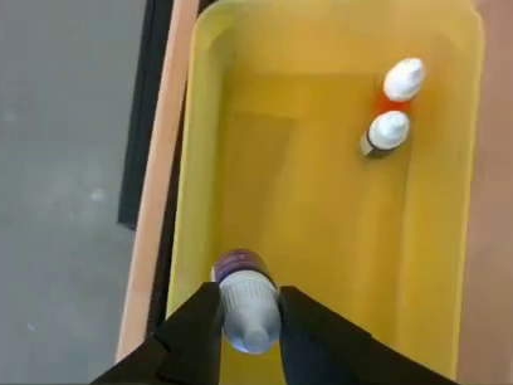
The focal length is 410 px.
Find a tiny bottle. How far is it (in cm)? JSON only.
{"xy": [386, 133], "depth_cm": 20.1}
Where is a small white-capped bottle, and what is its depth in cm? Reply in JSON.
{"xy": [249, 293], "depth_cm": 10.6}
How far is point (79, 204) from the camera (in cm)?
117.7
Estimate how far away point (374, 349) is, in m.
0.070
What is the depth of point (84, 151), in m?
1.176
